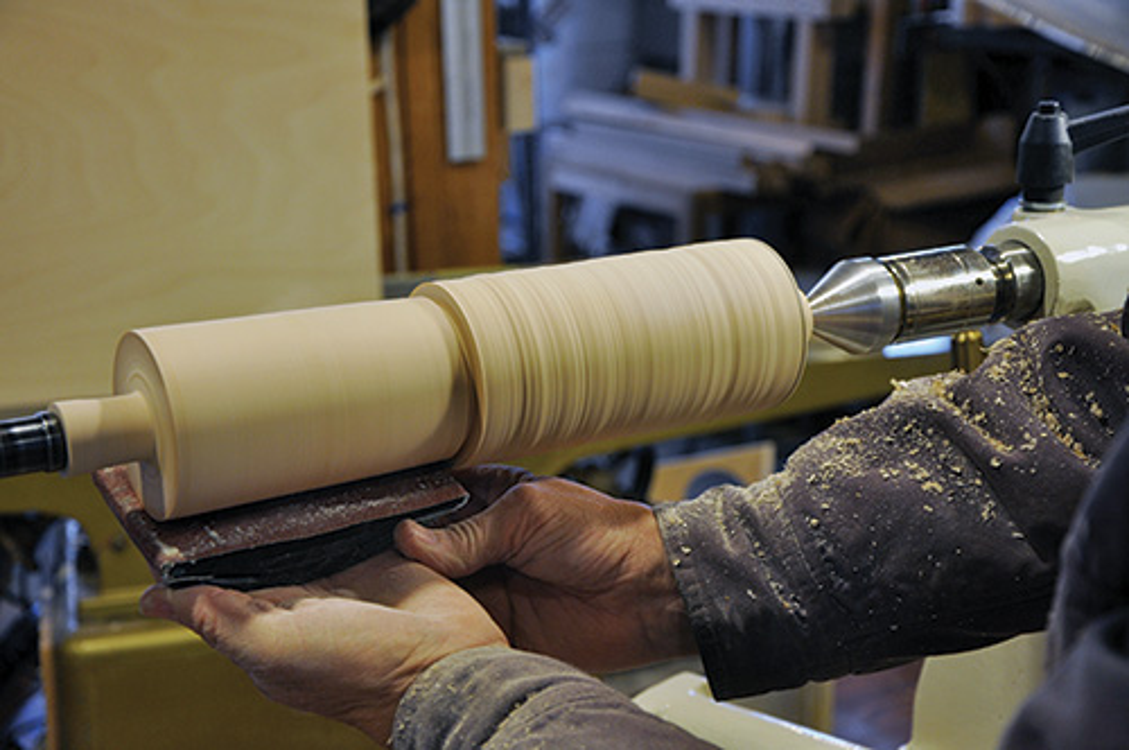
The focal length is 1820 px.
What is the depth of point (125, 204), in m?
1.327
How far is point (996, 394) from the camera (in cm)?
100.7
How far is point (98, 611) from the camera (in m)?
1.425
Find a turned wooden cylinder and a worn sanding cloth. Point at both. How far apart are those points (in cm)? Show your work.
Turned wooden cylinder: at (445, 376), depth ≈ 95.9 cm
Worn sanding cloth: at (281, 529), depth ≈ 94.7 cm
Difference across the image ≈ 11.6 cm
Depth difference = 95.9 - 94.7 = 1.2 cm
Straight-line distance = sqrt(difference across the image^2 + depth difference^2) = sqrt(11.6^2 + 1.2^2) = 11.7 cm
